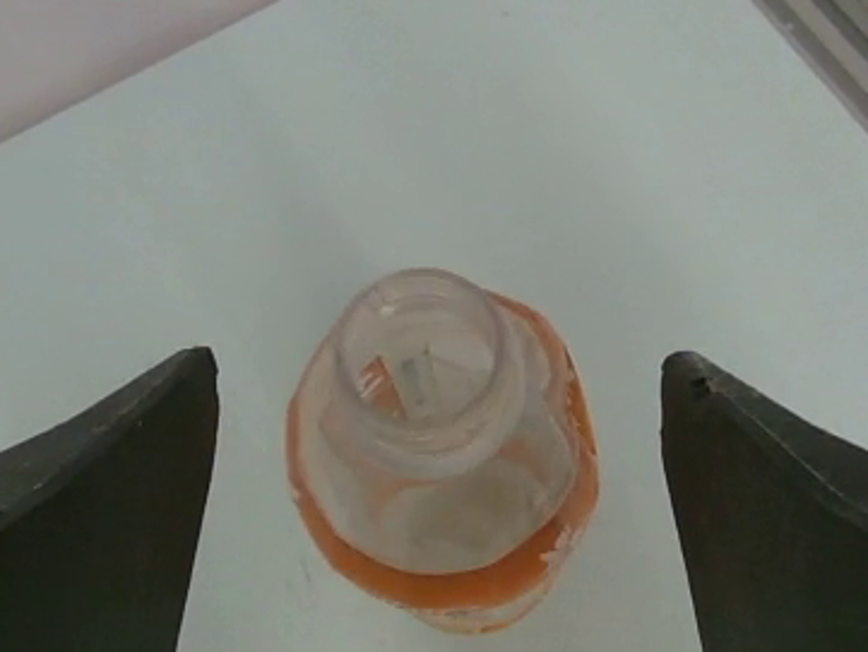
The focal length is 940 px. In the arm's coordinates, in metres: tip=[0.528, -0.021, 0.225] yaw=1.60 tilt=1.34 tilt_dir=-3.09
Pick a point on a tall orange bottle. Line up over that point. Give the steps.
Tall orange bottle: at (438, 489)
Spot straight below the gripper: (445, 399)
Gap right in the picture: about -0.002 m
Gap up in the picture: about -0.013 m
Picture right, in the arm's axes = (cos(yaw), sin(yaw)) = (cos(1.60), sin(1.60)) = (-0.029, 1.000)
Picture up, in the arm's axes = (-sin(yaw), cos(yaw)) = (-1.000, -0.029)
Move = gap right * picture right + gap up * picture up = -0.002 * (-0.029, 1.000) + (-0.013) * (-1.000, -0.029) = (0.013, -0.002) m
Target = tip + move = (0.528, -0.021) + (0.013, -0.002) = (0.541, -0.023) m
Distance to move = sqrt(0.013^2 + (-0.002)^2) = 0.013 m
Already lined up (within 0.02 m)? 0.013 < 0.02, so yes
